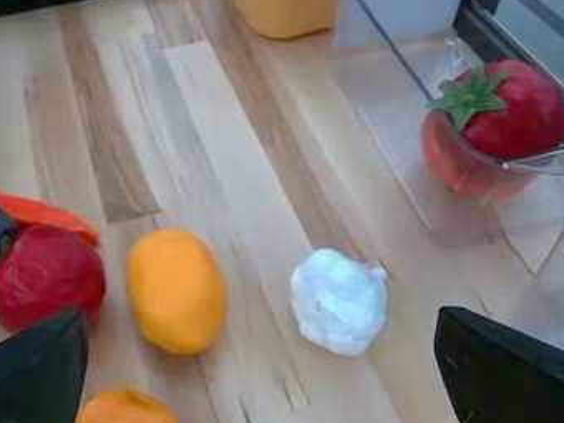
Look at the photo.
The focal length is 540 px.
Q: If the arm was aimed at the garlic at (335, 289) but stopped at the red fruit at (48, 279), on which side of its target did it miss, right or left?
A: Left.
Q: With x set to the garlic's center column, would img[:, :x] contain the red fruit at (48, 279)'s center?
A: Yes.
